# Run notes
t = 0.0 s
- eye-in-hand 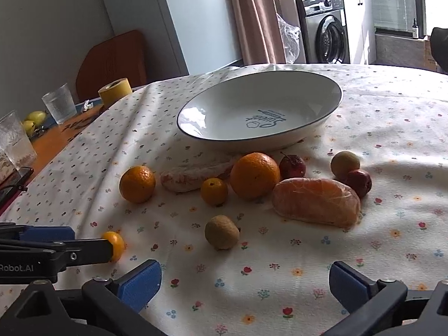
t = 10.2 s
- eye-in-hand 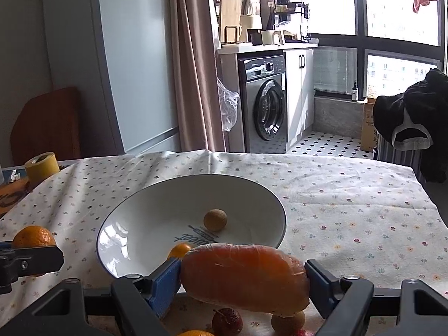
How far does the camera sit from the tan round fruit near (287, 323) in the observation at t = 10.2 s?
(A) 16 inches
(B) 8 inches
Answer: (B) 8 inches
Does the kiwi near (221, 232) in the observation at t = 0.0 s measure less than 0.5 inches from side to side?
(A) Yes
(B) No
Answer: (B) No
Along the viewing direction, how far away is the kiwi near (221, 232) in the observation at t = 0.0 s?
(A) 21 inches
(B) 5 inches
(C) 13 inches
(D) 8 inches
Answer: (D) 8 inches
